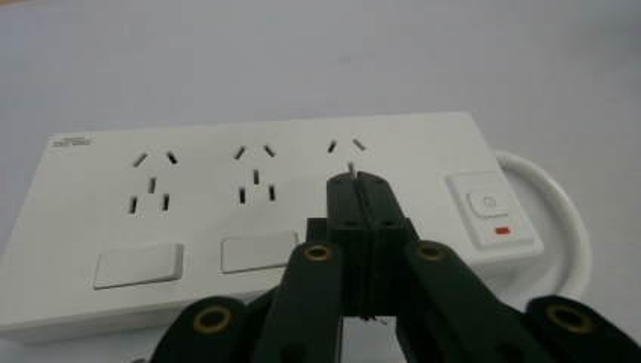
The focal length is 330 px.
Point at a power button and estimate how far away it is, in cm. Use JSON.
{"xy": [489, 200], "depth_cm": 14.9}
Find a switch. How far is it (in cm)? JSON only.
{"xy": [139, 265], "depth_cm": 11.9}
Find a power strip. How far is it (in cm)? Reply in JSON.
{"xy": [165, 214], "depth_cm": 13.3}
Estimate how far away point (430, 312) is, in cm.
6.0
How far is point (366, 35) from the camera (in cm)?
25.9
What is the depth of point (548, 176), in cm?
17.9
